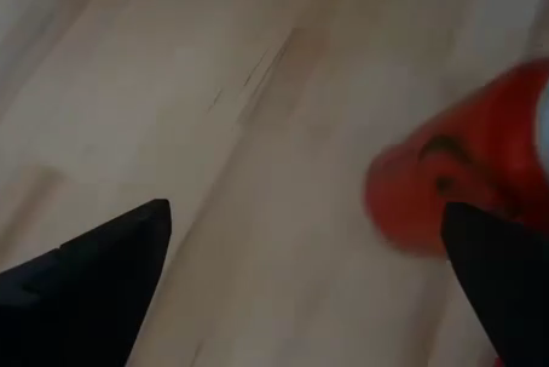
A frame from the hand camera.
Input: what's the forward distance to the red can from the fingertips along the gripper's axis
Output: 1.2 cm.
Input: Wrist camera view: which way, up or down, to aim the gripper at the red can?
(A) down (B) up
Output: B
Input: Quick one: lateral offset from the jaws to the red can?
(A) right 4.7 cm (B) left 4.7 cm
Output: A
